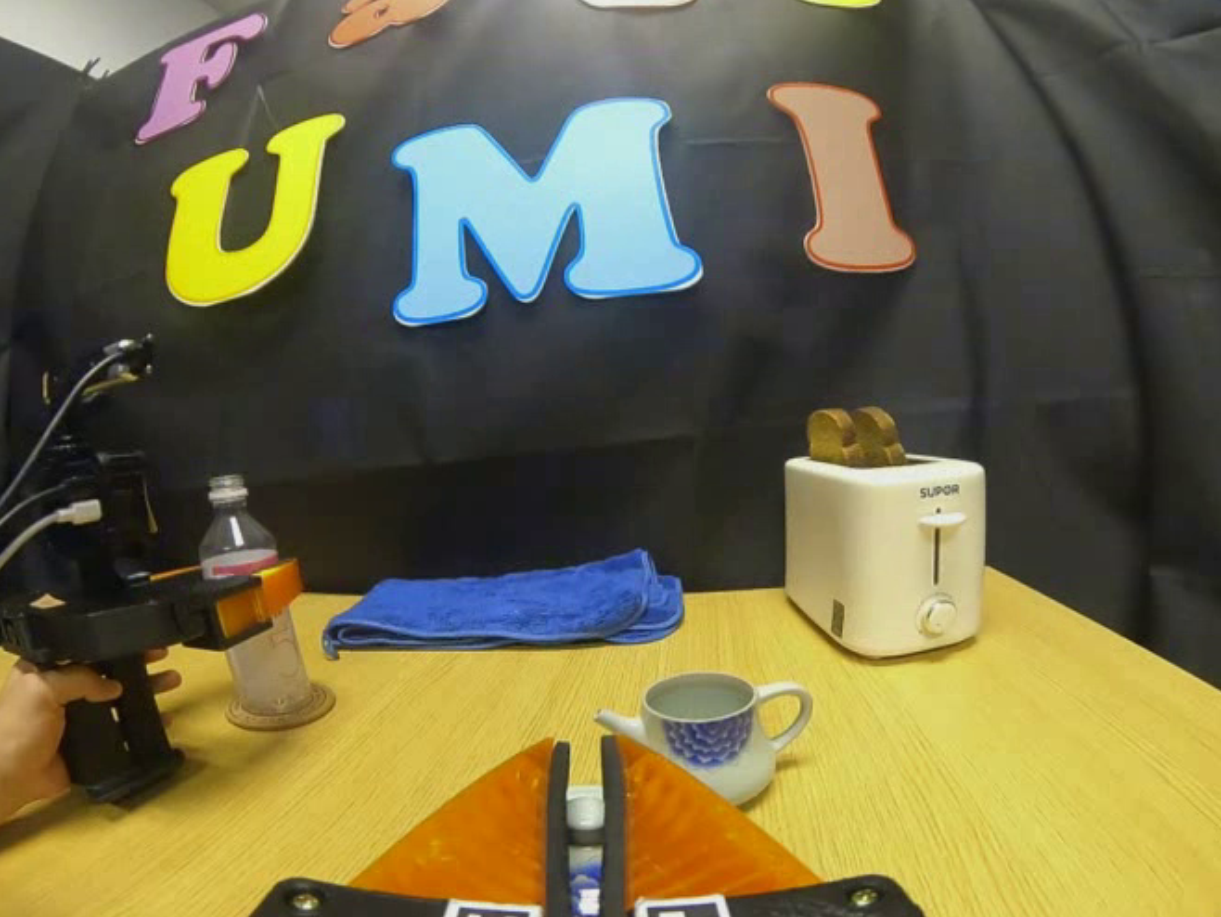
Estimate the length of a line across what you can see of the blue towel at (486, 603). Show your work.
Real size ≈ 34.2 cm
Edge pixels: (344, 611), (679, 593)
Apparent size = √((679 − 344)² + (611 − 593)²) = 335 px
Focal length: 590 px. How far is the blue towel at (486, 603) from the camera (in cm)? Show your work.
Depth = focal length × real size ÷ apparent size = 590 × 34.2 ÷ 335 = 60.2 cm
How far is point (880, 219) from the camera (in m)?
0.58
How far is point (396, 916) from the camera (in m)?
0.06
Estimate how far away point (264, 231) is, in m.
0.63
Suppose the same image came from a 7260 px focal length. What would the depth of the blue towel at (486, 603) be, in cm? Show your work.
Depth = focal length × real size ÷ apparent size = 7260 × 34.2 ÷ 335 = 741.2 cm
